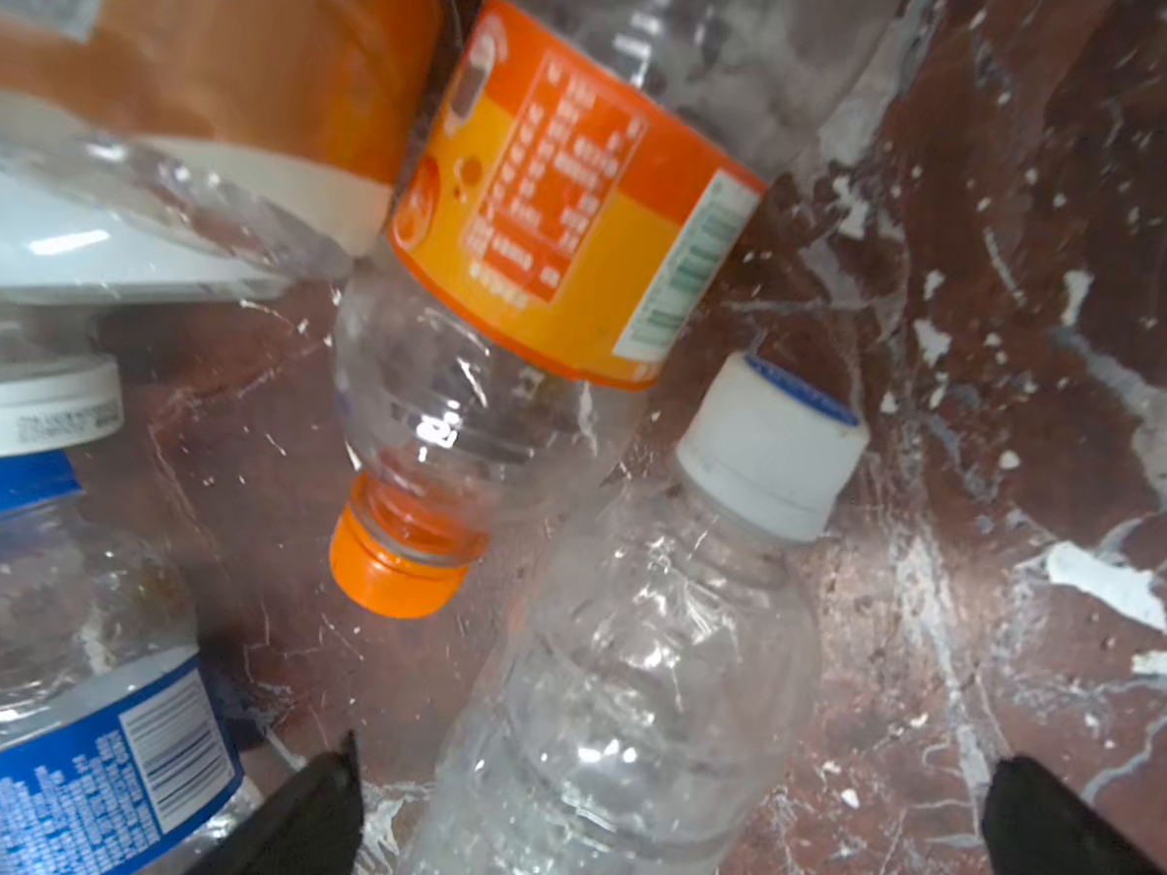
Between the blue-topped white cap located at (771, 448) and the orange-label bottle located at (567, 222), the bigger one in real life is the orange-label bottle.
With respect to the blue-topped white cap located at (771, 448), the orange-label bottle is positioned to the left in the frame.
Toward the blue-topped white cap located at (771, 448), the orange-label bottle must move in the image in this vertical direction: down.
